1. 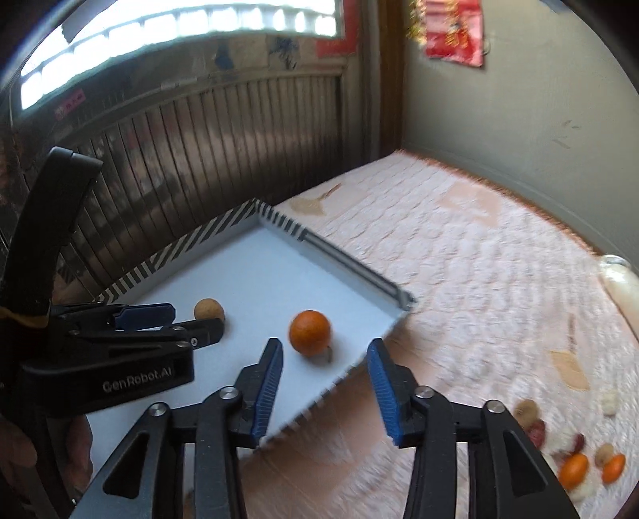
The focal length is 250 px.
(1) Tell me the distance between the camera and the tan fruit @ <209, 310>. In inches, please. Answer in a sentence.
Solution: The camera sees the tan fruit @ <209, 310> at a depth of 7.3 in.
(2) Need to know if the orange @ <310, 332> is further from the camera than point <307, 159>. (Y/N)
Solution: N
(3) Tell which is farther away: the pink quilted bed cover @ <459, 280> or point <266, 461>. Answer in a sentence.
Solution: Of the pair the pink quilted bed cover @ <459, 280> and point <266, 461>, the one farther out is the pink quilted bed cover @ <459, 280>.
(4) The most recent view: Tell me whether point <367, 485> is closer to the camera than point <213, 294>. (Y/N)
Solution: Y
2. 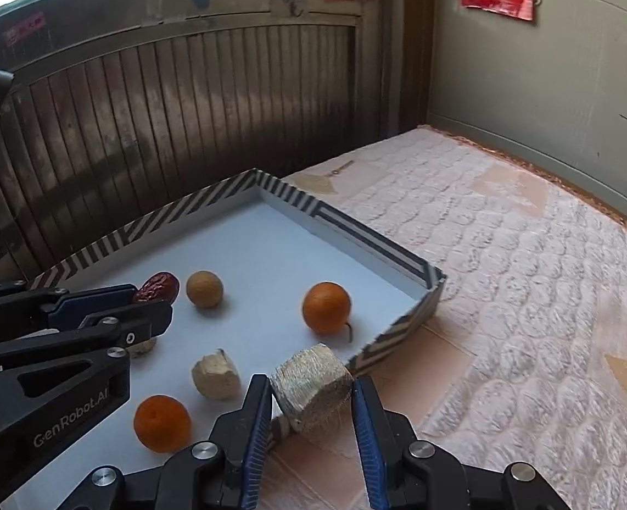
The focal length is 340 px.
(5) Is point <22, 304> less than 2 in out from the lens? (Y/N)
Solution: N
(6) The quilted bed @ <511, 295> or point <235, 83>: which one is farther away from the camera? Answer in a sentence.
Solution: Out of the quilted bed @ <511, 295> and point <235, 83>, the one further from the camera is point <235, 83>.
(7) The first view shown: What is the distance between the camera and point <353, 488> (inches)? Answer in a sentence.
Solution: From the look of it, point <353, 488> is 4.5 in from the camera.
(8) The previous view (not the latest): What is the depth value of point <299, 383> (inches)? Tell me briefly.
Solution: Point <299, 383> is at a depth of 6.5 in.
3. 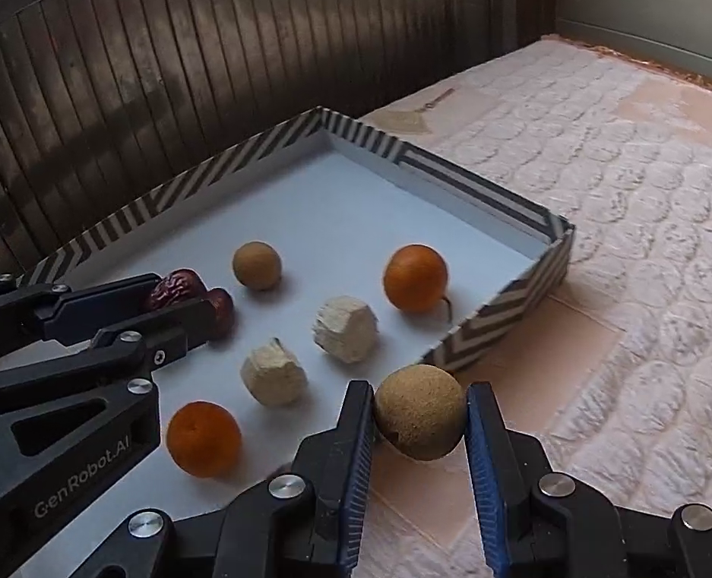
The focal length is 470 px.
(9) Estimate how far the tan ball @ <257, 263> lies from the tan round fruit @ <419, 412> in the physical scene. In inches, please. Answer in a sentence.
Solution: Measured point to point, the tan round fruit @ <419, 412> and the tan ball @ <257, 263> are 6.3 in apart.
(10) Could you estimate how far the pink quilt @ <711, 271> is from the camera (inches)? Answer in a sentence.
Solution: The camera is separated from the pink quilt @ <711, 271> by 8.5 in.
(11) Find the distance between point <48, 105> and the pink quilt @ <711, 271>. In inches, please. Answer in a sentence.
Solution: Between point <48, 105> and the pink quilt @ <711, 271>, the distance is 19.7 in.
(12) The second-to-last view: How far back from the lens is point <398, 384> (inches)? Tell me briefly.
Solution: The camera is separated from point <398, 384> by 7.4 in.
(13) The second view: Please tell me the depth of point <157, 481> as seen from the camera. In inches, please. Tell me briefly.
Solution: Point <157, 481> is at a depth of 2.4 in.
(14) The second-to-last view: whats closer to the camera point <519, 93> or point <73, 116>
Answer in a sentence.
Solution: Between point <73, 116> and point <519, 93>, the nearer to the camera turns out to be point <73, 116>.
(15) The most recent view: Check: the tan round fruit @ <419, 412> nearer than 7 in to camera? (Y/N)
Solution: Y
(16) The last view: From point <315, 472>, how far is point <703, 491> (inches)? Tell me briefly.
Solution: The Euclidean distance from point <315, 472> to point <703, 491> measures 6.5 in.
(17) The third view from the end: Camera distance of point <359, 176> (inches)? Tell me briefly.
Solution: The depth of point <359, 176> is 15.9 in.
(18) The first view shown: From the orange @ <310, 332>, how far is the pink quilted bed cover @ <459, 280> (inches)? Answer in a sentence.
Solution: Taking depth into account, the orange @ <310, 332> and the pink quilted bed cover @ <459, 280> are 6.6 in apart.
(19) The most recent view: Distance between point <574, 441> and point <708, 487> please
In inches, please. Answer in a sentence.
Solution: A straight line from point <574, 441> to point <708, 487> would be 2.6 in long.
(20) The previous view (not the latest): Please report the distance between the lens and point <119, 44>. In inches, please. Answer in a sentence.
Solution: Relative to the camera, point <119, 44> sits at a depth of 10.8 in.
